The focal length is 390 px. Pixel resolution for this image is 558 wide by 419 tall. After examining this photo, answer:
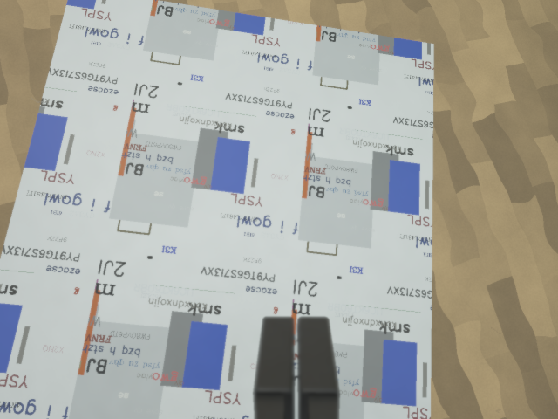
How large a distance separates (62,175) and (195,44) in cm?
9.9

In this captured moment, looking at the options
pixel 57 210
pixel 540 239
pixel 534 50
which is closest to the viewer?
pixel 57 210

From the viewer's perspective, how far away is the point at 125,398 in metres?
0.17

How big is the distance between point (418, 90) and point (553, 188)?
9.4 centimetres

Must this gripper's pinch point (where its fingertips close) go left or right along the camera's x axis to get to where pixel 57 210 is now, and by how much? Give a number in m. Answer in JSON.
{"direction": "left", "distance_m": 0.112}

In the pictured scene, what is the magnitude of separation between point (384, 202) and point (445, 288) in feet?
0.18

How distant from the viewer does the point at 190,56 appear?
21.2cm

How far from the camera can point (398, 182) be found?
0.21m

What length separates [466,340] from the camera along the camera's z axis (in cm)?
19.4

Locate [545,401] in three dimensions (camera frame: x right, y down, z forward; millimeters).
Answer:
(133, 95, 192)

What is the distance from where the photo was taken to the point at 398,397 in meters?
0.18

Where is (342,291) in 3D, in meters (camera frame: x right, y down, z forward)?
(0.032, 0.041, 0.193)

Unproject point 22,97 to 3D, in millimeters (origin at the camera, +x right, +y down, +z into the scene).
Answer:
(-132, -58, 198)

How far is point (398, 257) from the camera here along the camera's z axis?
20.0 cm

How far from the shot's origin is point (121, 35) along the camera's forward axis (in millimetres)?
211

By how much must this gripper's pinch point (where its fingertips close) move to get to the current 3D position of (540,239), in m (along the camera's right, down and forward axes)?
(0.138, -0.022, 0.101)

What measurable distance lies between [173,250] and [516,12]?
252mm

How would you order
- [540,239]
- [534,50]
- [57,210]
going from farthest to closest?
[534,50]
[540,239]
[57,210]

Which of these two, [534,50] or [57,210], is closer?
[57,210]

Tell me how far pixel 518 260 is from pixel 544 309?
0.03 m

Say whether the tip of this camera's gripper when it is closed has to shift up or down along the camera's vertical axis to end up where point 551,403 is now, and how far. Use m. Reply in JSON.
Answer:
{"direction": "down", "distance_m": 0.059}

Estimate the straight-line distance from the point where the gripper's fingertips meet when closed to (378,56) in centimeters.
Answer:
18.0

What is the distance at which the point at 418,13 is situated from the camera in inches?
9.21

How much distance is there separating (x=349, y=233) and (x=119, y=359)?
0.410 ft

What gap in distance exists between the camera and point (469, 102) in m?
0.22

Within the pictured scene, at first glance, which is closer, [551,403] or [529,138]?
[551,403]

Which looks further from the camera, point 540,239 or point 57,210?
point 540,239
